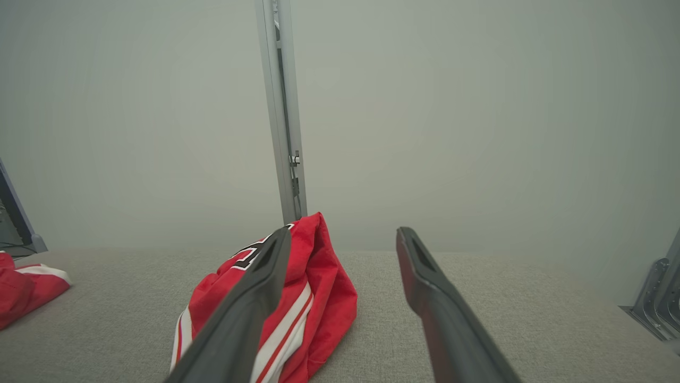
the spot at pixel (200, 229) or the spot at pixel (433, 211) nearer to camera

The spot at pixel (433, 211).

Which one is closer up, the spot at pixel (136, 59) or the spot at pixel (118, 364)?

The spot at pixel (118, 364).

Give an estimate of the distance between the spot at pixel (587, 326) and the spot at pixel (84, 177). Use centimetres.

119.5 centimeters.

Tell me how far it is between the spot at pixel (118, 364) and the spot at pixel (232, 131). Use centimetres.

55.3 centimeters.

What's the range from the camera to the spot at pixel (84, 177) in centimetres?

77.6 centimeters.

